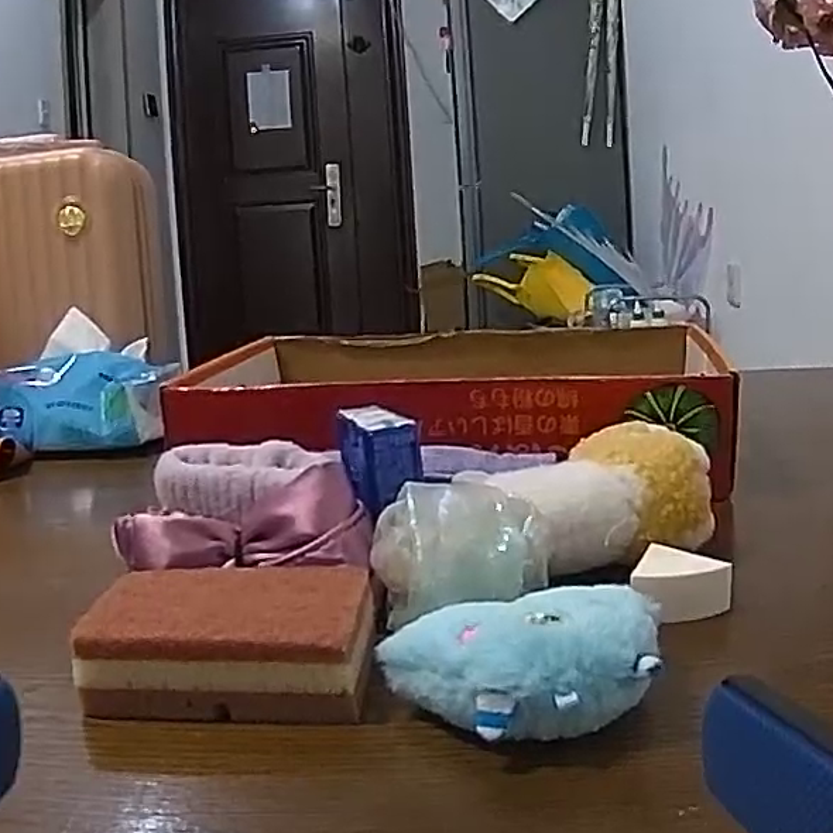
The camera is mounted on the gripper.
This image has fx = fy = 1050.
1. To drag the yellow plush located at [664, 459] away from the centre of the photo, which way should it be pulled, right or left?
right
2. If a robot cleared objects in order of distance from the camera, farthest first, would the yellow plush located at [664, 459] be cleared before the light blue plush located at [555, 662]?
yes
